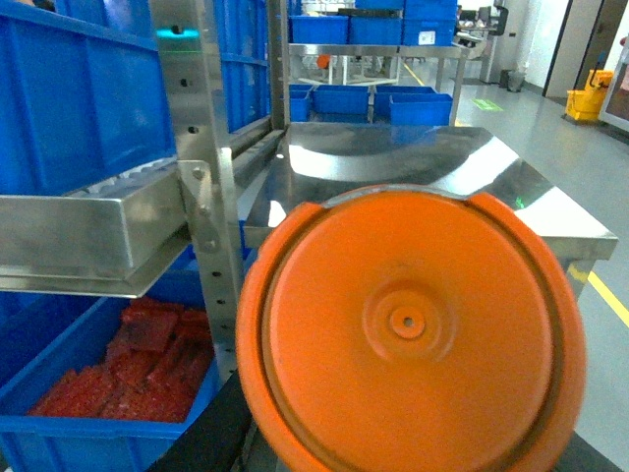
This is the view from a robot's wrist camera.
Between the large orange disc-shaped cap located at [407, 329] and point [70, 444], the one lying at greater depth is point [70, 444].
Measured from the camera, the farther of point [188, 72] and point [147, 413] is point [147, 413].
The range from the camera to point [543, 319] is 66 millimetres.
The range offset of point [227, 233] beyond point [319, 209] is 433 millimetres.
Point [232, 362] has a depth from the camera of 625 millimetres.
